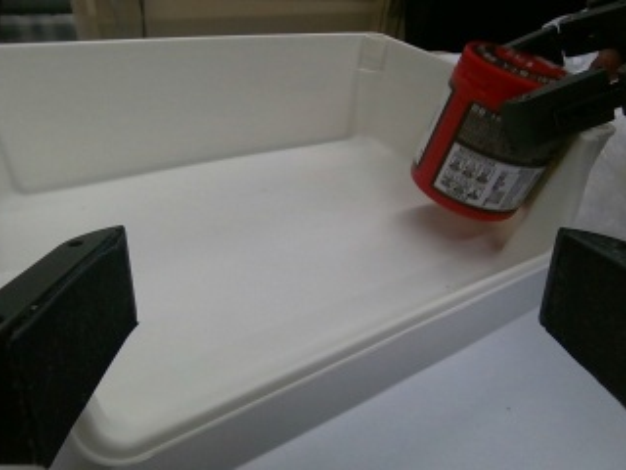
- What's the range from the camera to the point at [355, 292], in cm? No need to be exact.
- 22cm
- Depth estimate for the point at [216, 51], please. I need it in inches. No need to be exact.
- 11in
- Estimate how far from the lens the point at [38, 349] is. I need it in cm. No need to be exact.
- 6cm
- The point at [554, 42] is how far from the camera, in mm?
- 253mm
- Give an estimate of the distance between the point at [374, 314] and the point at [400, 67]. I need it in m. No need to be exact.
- 0.20m
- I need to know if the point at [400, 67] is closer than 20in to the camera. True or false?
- true
